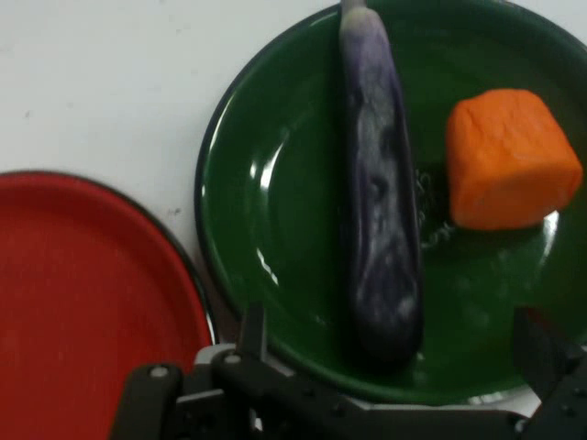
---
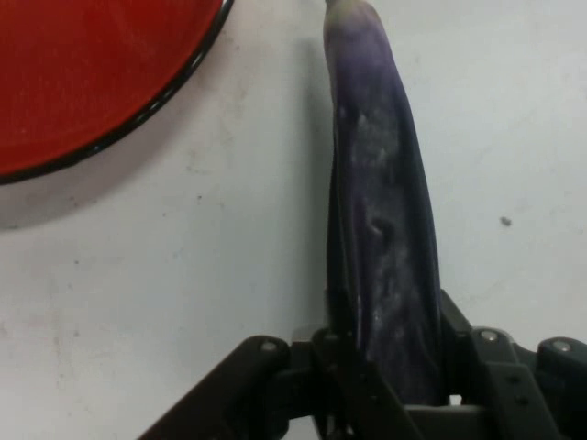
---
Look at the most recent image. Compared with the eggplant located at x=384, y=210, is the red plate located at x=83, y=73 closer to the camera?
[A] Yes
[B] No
[B] No
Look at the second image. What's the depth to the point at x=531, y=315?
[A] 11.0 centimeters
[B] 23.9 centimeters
[B] 23.9 centimeters
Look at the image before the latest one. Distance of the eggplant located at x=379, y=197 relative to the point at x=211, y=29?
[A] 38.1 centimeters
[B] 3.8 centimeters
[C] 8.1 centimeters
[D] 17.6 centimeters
[D] 17.6 centimeters
